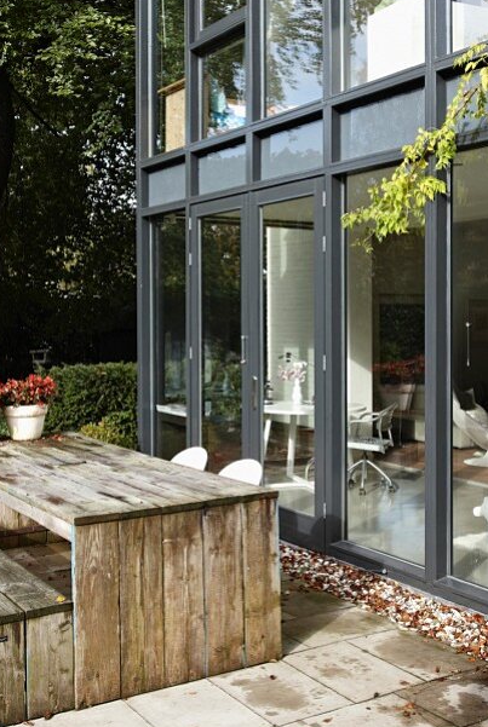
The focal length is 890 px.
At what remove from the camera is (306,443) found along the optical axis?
18.1 feet

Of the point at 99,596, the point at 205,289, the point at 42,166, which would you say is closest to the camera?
the point at 99,596

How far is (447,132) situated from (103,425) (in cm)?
598

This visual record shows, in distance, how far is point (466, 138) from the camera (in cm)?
422

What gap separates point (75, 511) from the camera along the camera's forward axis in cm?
337

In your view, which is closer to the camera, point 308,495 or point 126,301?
point 308,495

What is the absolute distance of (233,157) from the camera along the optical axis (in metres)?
6.22

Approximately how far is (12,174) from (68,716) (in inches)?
391

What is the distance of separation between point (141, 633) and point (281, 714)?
23.9 inches

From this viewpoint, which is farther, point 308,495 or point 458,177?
point 308,495

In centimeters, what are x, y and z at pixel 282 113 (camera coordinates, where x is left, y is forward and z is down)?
(-25, 560, -160)

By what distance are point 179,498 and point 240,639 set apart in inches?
25.8

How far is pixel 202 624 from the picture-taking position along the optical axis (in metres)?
3.60

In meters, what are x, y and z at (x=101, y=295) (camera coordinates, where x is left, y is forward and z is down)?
(2.05, 12.80, -0.98)

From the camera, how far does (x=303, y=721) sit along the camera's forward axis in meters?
3.25

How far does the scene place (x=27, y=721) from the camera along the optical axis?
329cm

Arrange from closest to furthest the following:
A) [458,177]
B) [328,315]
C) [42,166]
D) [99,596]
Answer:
[99,596], [458,177], [328,315], [42,166]

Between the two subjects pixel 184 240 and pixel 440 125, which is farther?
pixel 184 240

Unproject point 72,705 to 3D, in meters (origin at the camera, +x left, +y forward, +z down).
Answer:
(0.64, 3.37, 1.27)

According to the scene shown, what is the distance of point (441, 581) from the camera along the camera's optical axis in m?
4.45

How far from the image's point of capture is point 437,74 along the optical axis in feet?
14.3

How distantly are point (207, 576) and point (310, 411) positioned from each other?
2.06 m

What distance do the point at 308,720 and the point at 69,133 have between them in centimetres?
1001
